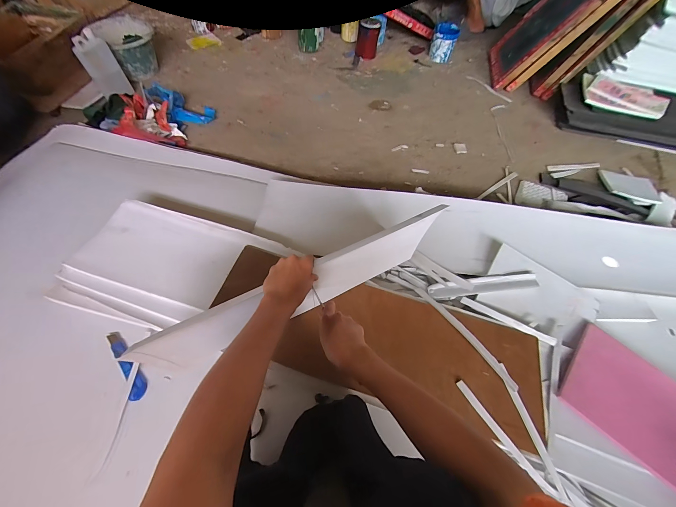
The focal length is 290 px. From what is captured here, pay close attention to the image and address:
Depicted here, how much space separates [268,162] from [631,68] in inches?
58.41

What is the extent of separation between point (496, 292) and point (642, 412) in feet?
1.168

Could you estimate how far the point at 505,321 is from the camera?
630mm

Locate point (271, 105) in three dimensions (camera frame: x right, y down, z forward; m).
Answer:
(-0.275, -0.616, 1.186)

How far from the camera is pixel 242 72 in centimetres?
129.7

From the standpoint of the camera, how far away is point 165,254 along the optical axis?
67.8 cm

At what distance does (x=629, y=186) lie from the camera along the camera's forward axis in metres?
1.036

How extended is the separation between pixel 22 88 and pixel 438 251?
5.322 feet

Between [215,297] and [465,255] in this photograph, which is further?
[465,255]

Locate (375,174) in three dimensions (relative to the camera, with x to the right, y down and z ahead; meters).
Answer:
(0.136, -0.286, 1.029)

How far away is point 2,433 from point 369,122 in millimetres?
1444

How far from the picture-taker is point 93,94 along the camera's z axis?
112.8 cm

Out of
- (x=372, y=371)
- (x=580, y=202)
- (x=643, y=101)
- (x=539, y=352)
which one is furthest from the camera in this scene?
(x=643, y=101)

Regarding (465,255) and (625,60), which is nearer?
(465,255)

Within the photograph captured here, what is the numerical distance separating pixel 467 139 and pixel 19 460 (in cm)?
168.9

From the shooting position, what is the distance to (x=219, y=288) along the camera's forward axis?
2.103 feet

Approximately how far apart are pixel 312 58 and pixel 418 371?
1498 mm

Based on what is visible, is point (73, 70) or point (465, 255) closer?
point (465, 255)

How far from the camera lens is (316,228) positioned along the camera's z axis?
0.788 meters

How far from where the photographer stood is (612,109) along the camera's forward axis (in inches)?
45.13

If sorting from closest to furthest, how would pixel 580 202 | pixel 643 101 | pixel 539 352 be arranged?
pixel 539 352, pixel 580 202, pixel 643 101

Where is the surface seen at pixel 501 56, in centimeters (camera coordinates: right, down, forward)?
(77.5, -93.6, 135.3)

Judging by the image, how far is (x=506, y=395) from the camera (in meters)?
0.553
